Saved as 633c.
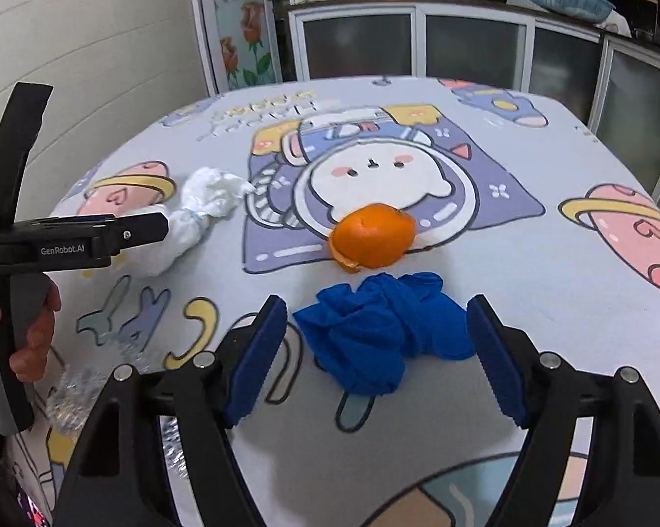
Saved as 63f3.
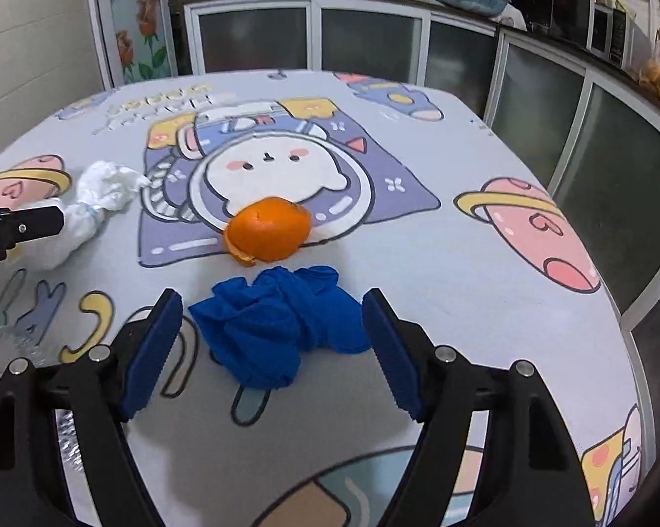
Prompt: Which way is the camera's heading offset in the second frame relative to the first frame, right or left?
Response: Right.

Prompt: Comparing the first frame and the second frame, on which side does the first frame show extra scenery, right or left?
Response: Left.

